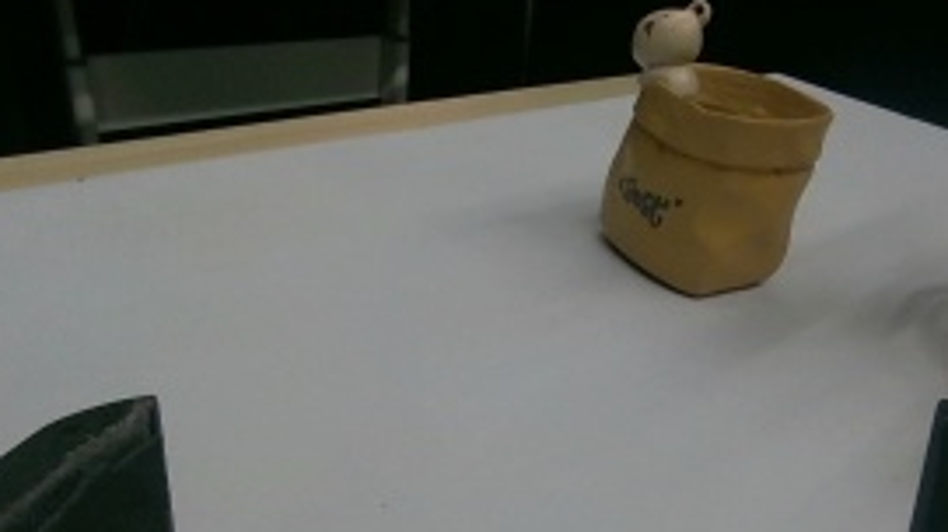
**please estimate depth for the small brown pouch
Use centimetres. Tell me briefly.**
About 28.8 centimetres.

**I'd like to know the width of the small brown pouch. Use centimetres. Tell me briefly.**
My estimate is 7.6 centimetres.

